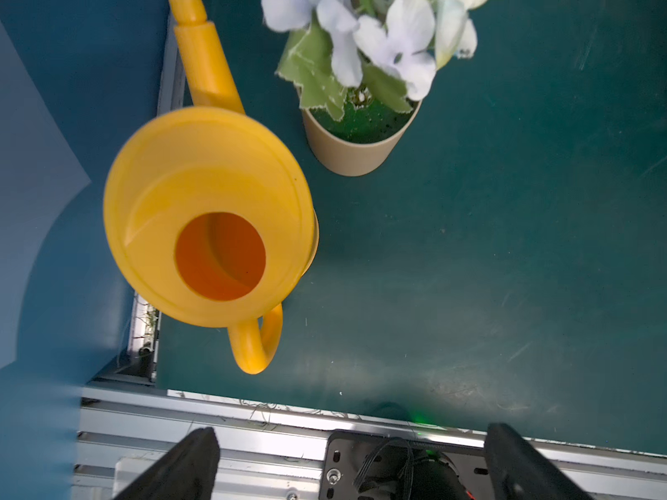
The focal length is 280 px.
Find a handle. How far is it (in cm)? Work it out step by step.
Location: (211, 84)
Endpoints: (183, 65), (222, 51)
Apparent size = sqrt((222 - 183)^2 + (65 - 51)^2) = 41 px
Actual size: about 1.8 cm
Distance = focal length * actual size / apparent size = 280 * 1.8 / 41 = 12.3 cm
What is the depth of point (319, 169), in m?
0.248
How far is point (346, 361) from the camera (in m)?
0.266
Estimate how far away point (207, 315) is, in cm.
13.1
